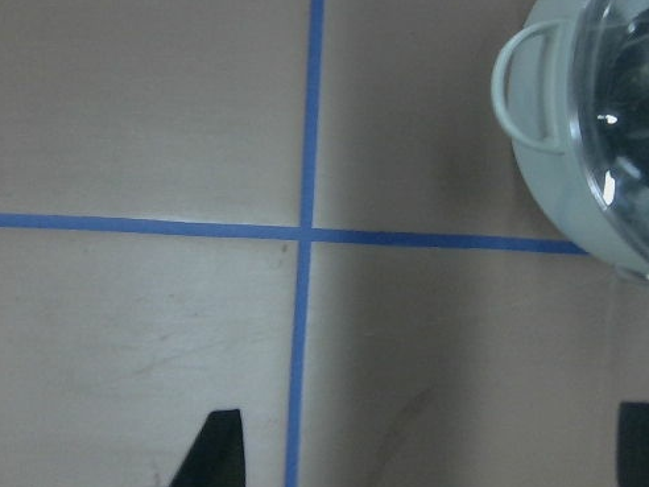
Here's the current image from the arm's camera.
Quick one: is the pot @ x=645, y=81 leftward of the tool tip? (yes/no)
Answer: No
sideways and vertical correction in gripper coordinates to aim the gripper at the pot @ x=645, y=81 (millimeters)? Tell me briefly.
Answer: Shift 168 mm to the right and 112 mm up.
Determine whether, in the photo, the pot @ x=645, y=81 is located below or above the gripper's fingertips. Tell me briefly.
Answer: In the photo, the pot @ x=645, y=81 is above the gripper's fingertips.
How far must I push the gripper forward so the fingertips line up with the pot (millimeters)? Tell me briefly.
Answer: I'd say 264 mm.
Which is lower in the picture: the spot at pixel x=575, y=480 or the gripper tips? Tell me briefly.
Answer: In the picture, the spot at pixel x=575, y=480 appears lower than the gripper tips.
